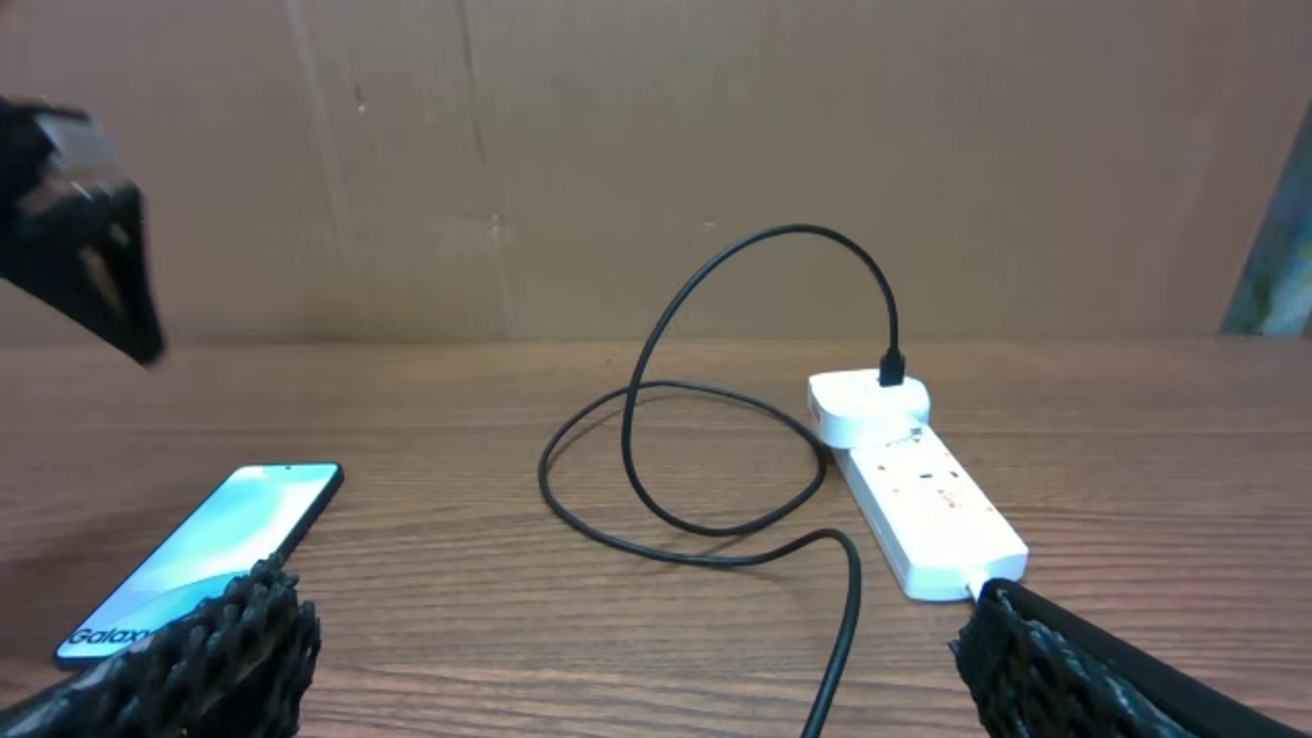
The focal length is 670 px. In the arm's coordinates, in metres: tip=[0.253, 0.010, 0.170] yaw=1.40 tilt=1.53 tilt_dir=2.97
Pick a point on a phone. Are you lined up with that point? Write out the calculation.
Phone: pixel (249, 523)
Going straight down, the gripper lands: below the image
Offset right in the image ≈ -0.245 m
Offset up in the image ≈ 0.237 m
Image right, in the arm's axes = (cos(yaw), sin(yaw)) = (cos(1.40), sin(1.40)) = (0.170, 0.985)
Image up, in the arm's axes = (-sin(yaw), cos(yaw)) = (-0.985, 0.170)
Move = offset right × image right + offset up × image up = -0.245 × (0.170, 0.985) + 0.237 × (-0.985, 0.170) = (-0.275, -0.201) m
New position = tip + move = (0.253, 0.010) + (-0.275, -0.201) = (-0.022, -0.191) m
Distance to move = √((-0.275)² + (-0.201)²) = 0.341 m
Lined up (within 0.02 m)? 0.341 ≥ 0.02, so no
